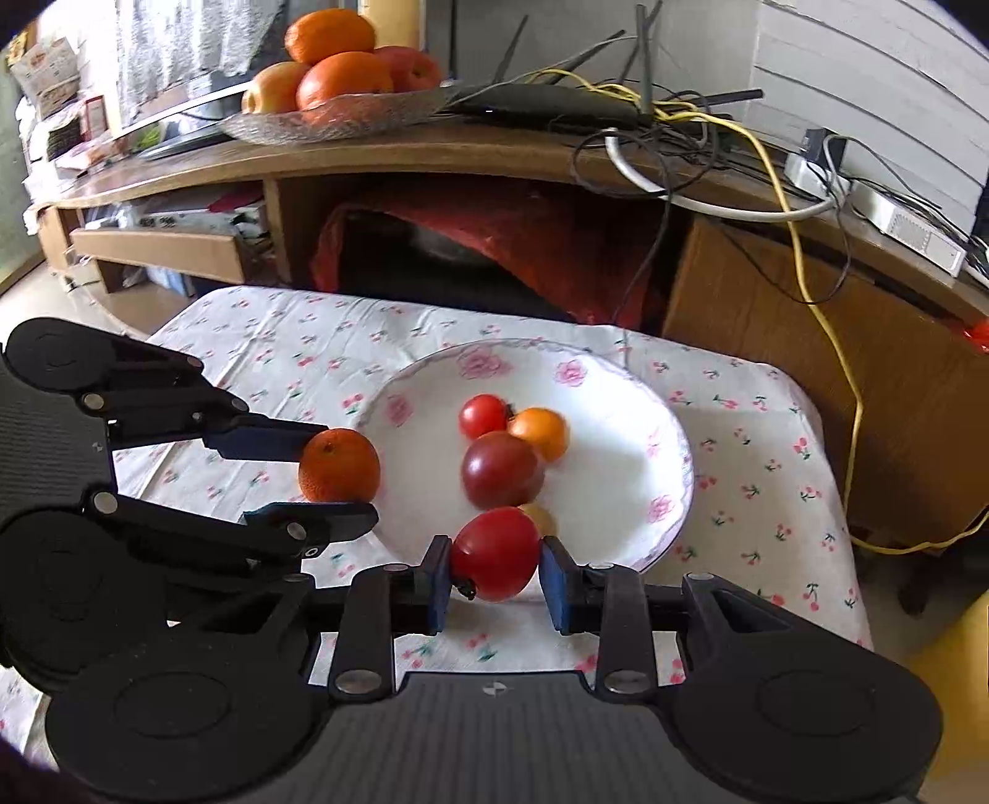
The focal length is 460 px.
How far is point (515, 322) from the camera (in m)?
0.350
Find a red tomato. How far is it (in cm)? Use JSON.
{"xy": [494, 553], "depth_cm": 13.4}
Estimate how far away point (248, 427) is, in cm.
14.9
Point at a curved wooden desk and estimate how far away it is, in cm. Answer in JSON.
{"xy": [432, 161], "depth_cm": 30.4}
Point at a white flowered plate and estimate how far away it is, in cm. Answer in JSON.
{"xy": [619, 470], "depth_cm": 24.8}
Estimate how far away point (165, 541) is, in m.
0.091
